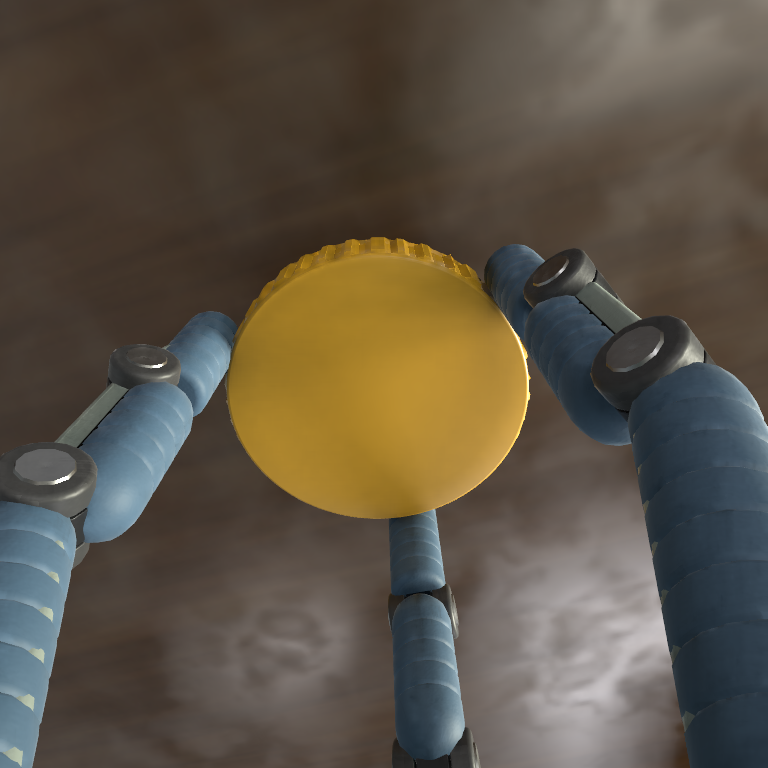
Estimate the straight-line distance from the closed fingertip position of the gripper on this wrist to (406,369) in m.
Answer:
0.014

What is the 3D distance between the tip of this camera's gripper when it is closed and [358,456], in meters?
0.019

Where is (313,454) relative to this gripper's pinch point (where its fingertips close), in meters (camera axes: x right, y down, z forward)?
(-0.019, 0.017, 0.004)

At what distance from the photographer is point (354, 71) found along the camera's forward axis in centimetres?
17.3

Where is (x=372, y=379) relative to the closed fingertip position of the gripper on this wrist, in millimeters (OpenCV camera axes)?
(-2, -5, -8)

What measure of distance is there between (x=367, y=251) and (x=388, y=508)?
0.080 meters

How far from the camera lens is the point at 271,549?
260 mm

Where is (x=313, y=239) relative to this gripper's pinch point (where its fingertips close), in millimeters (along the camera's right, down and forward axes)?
(-22, -53, 29)

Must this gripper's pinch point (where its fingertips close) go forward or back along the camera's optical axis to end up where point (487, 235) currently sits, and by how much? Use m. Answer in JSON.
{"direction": "forward", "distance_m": 0.029}

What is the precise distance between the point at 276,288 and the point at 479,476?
0.267ft

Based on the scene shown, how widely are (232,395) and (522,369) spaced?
0.263 ft

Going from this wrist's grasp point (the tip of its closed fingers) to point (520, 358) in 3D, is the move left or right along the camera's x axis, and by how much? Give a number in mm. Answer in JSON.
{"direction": "right", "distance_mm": 38}

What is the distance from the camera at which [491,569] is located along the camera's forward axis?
26.6cm

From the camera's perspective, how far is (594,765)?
33.6 cm

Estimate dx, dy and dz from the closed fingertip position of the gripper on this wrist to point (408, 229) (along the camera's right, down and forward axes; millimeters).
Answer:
(10, -56, 28)

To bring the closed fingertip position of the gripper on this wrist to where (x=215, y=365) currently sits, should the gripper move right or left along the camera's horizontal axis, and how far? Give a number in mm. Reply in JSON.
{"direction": "left", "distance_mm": 41}

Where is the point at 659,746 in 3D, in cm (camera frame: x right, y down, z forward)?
(15.5, 20.4, 32.8)

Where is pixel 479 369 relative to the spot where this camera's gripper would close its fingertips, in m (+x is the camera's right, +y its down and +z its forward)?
(0.027, -0.008, -0.009)

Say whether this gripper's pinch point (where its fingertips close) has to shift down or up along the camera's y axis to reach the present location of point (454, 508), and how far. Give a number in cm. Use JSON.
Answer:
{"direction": "down", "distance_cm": 5.0}

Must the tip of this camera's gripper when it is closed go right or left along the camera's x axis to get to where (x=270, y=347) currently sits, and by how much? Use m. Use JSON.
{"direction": "left", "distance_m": 0.029}
